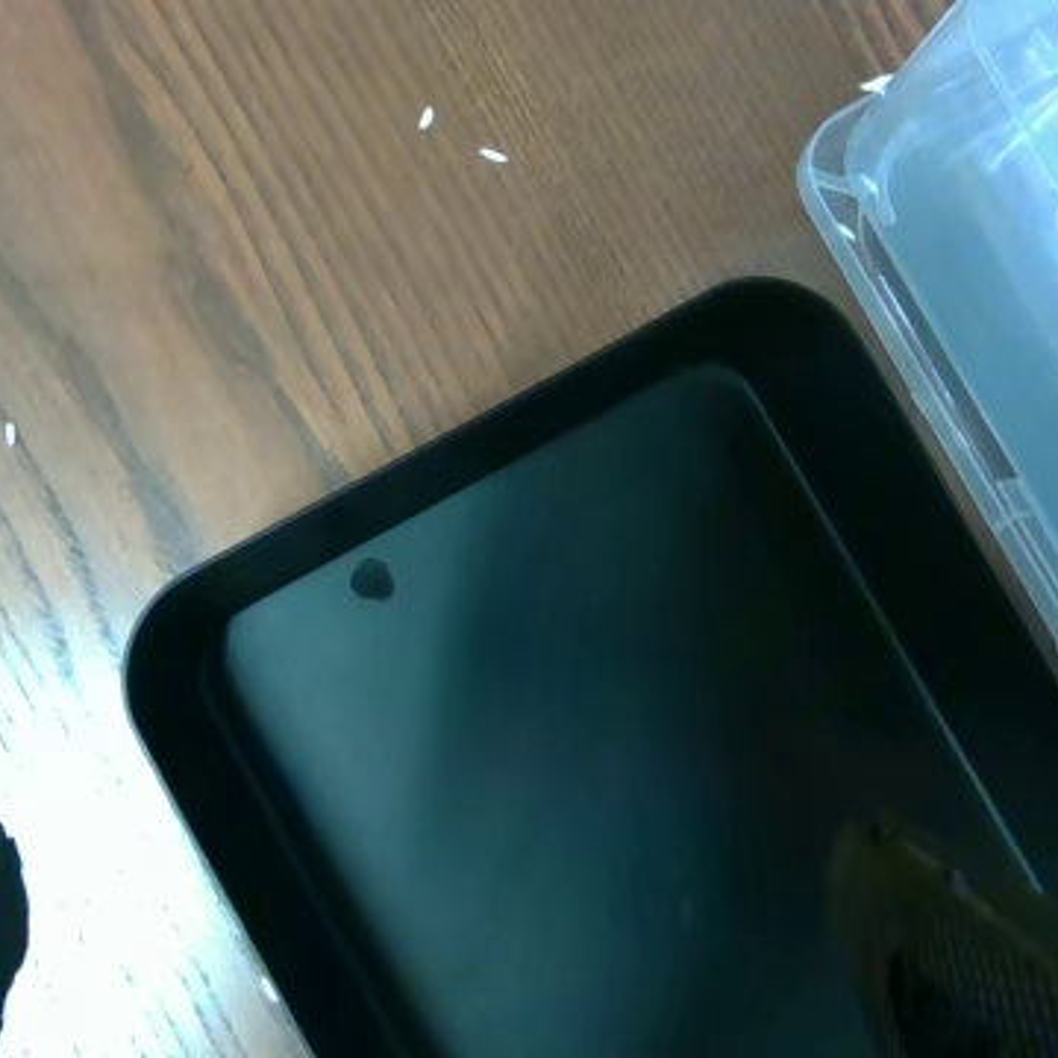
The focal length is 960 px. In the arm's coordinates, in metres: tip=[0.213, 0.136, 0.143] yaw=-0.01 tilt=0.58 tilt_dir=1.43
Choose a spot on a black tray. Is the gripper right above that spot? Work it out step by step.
Black tray: pixel (627, 648)
Spot straight below the gripper: (365, 730)
Error right in the image ≈ 0.070 m
Error up in the image ≈ 0.022 m
Image right, in the arm's axes = (cos(yaw), sin(yaw)) = (cos(-0.01), sin(-0.01)) = (1.000, -0.010)
Image up, in the arm's axes = (-sin(yaw), cos(yaw)) = (0.010, 1.000)
Move = error right * image right + error up * image up = 0.070 * (1.000, -0.010) + 0.022 * (0.010, 1.000) = (0.070, 0.021) m
New position = tip + move = (0.213, 0.136) + (0.070, 0.021) = (0.283, 0.157) m
Length of the move = sqrt(0.070^2 + 0.021^2) = 0.073 m
Lined up (within 0.02 m)? 0.073 >= 0.02, so no
